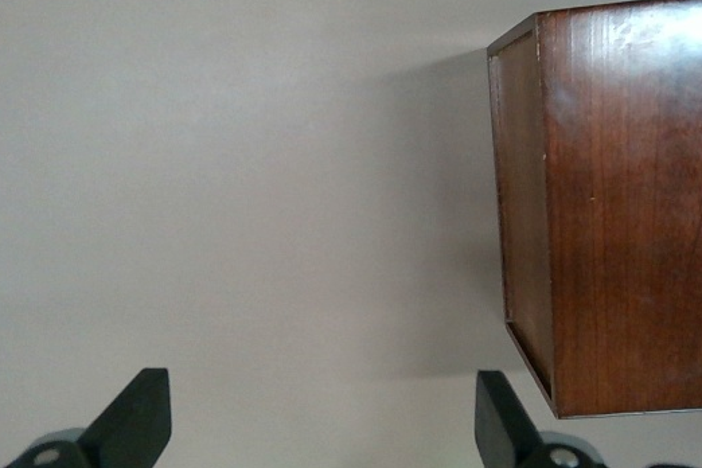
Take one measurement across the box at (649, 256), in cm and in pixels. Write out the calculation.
Physical size ~ 34.0 cm
Edge pixels: (632, 2), (660, 411)
Apparent size = sqrt((660 - 632)**2 + (411 - 2)**2) = 410 px
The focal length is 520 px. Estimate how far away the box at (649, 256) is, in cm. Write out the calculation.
Depth = focal length * physical size / apparent size = 520 * 34.0 / 410 = 43.1 cm
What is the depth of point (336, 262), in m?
0.663
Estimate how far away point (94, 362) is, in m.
0.706
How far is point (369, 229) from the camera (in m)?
0.653
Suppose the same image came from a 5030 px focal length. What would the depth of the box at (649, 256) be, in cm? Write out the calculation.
Depth = focal length * physical size / apparent size = 5030 * 34.0 / 410 = 417.1 cm
